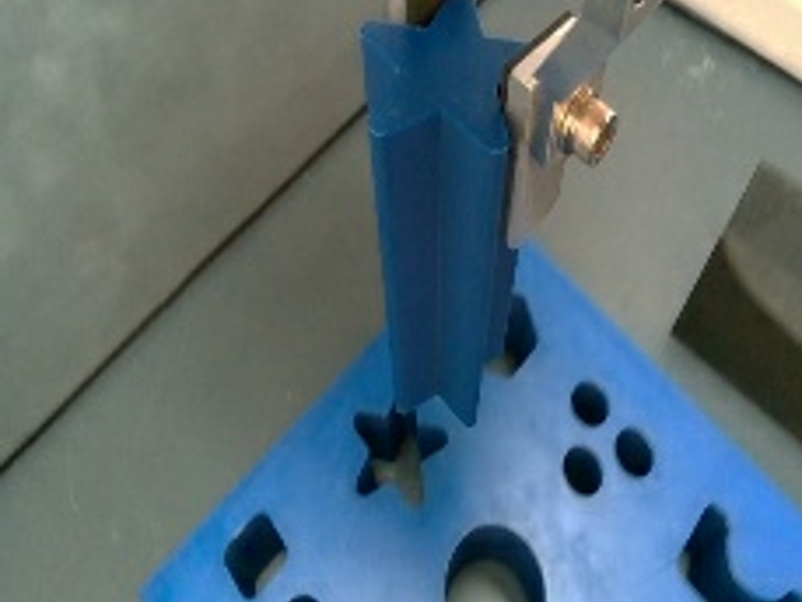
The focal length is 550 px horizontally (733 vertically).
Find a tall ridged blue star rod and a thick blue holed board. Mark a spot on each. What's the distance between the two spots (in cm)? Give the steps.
Tall ridged blue star rod: pixel (439, 141), depth: about 11.9 cm
Thick blue holed board: pixel (649, 540), depth: about 24.2 cm
Difference in the image plane: about 14.5 cm
Depth difference = 24.2 - 11.9 = 12.3 cm
Distance = sqrt(difference in the image plane^2 + depth difference^2) = sqrt(14.5^2 + 12.3^2) = 19.0 cm
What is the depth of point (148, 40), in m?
0.33
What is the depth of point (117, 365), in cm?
33.4
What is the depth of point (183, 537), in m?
0.29
